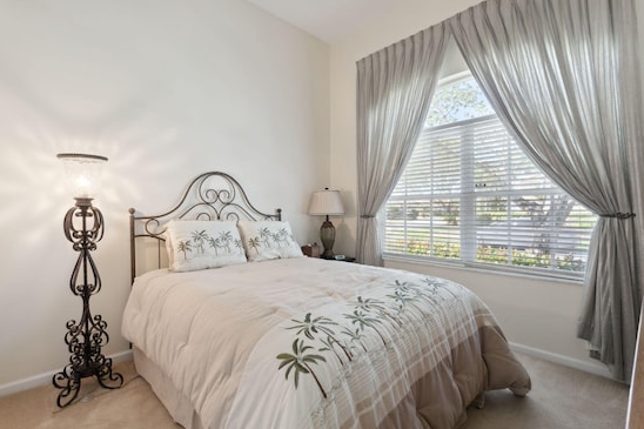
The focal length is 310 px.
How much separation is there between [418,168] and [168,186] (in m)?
2.48

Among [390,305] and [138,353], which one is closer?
[390,305]

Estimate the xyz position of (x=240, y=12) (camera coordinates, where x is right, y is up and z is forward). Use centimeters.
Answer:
(-86, 212, 322)

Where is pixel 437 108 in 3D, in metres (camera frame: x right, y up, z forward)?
(1.18, 1.09, 3.26)

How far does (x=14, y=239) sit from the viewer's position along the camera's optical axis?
198 centimetres

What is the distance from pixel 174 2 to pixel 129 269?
2.37 meters

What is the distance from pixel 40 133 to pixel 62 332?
1402mm

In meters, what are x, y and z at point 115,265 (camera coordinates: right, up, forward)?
(-1.63, -0.40, 2.40)

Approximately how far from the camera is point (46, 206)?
6.88 feet

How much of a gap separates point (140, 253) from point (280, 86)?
7.66 feet

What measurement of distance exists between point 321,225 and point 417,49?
223cm

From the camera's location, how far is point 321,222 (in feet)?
13.5

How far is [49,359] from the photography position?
6.94 feet

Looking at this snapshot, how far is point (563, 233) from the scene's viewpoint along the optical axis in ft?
8.30

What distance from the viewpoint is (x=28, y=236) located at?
6.68 feet

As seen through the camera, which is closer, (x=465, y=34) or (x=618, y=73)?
(x=618, y=73)

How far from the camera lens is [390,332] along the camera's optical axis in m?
1.38

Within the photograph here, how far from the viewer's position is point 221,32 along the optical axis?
3.06 meters

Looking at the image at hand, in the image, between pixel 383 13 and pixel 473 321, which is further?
pixel 383 13

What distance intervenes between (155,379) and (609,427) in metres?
2.59

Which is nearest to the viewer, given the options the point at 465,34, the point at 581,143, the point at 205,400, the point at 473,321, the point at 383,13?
the point at 205,400

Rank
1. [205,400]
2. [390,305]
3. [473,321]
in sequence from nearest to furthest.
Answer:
[205,400], [390,305], [473,321]

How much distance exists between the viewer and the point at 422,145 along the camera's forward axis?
11.0 feet
